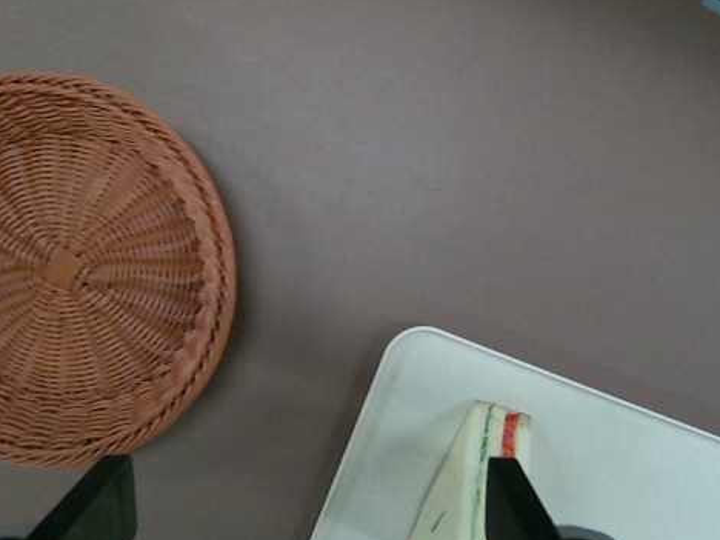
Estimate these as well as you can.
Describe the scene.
A round, woven brown basket sits on a plain grey surface, partly cut off at the left. At the lower right is a white tray with a wedge-shaped item that looks like a toy sandwich, with green and red stripes. Dark gripper fingers show at the bottom edge.
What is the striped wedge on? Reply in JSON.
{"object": "striped wedge", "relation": "on", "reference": "white tray"}
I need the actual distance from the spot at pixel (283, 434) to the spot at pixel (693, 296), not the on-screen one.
357 millimetres
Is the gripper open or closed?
Open
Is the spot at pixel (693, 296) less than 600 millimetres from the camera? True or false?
True
